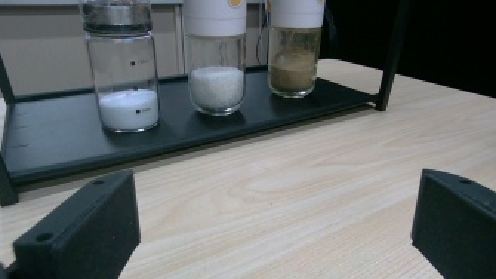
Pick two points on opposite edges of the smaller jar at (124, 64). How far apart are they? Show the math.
True span ≈ 5.2 cm
Opposite edges: (92, 69), (154, 61)
Span in the image = √((154 - 92)² + (69 - 61)²) = 63 px
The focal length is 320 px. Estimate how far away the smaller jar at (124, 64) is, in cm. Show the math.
Depth = focal length · true span / span in the image = 320 · 5.2 / 63 = 26.4 cm
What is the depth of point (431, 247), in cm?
8.7
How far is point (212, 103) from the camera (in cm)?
32.4
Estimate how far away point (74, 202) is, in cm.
7.7
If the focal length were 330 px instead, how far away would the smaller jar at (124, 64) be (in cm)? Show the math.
Depth = focal length · true span / span in the image = 330 · 5.2 / 63 = 27.2 cm
